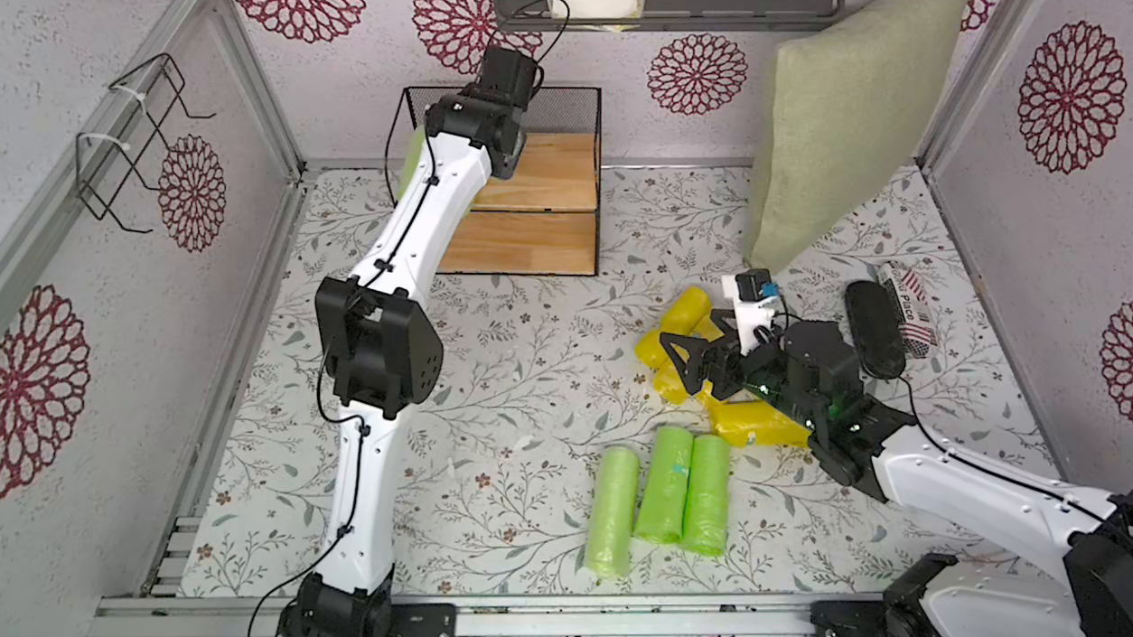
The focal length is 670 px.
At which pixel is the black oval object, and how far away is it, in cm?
(880, 301), 103.3 cm
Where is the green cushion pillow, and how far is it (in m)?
(853, 94), 0.859 m
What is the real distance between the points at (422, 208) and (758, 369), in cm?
39.6
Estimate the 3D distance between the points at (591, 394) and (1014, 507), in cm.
54.8
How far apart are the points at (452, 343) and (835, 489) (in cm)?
56.1
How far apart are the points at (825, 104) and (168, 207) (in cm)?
88.4
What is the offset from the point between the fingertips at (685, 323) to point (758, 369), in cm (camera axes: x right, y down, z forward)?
6.3, 3.5, -10.6
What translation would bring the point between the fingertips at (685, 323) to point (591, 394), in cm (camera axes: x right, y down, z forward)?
-11.5, 11.7, 11.4
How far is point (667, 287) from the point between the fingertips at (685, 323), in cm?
23.0
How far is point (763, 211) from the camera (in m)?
1.002
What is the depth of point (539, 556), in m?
0.816
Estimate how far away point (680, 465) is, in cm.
84.3
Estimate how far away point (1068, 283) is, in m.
0.939
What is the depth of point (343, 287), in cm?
58.1
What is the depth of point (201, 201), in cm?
99.1
